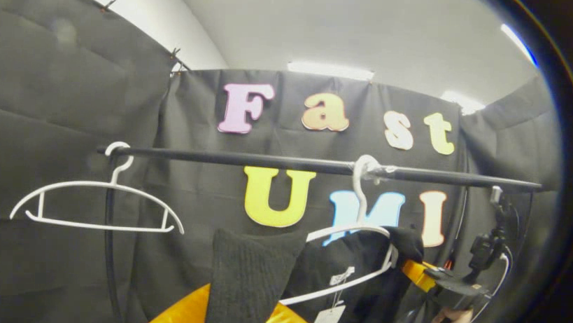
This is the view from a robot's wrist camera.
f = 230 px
<question>Is the spot at pixel (271, 93) farther from the camera than the black rail at (266, 158), or is it the other way around?
a: the spot at pixel (271, 93)
b: the black rail at (266, 158)</question>
<answer>a: the spot at pixel (271, 93)</answer>
<question>Find the depth of the spot at pixel (128, 307).
a: 17 inches
b: 28 inches</question>
<answer>b: 28 inches</answer>
<question>I need to know: is the spot at pixel (183, 246) nearer the camera than the spot at pixel (36, 181) is?
a: Yes
b: No</question>
<answer>b: No</answer>
<question>How far away does the spot at pixel (79, 300) sit from the point where this was shot?
a: 8 inches
b: 17 inches</question>
<answer>b: 17 inches</answer>
<question>Depth to the spot at pixel (215, 6), please.
a: 75 inches
b: 39 inches</question>
<answer>a: 75 inches</answer>
<question>Taking depth into account, what's the distance between the black rail at (266, 158) and the spot at pixel (271, 93)?
a: 14 inches
b: 40 inches
c: 8 inches
d: 23 inches</question>
<answer>b: 40 inches</answer>
<question>For this image, determine the depth of the spot at pixel (322, 55).
a: 59 inches
b: 195 inches
c: 108 inches</question>
<answer>c: 108 inches</answer>
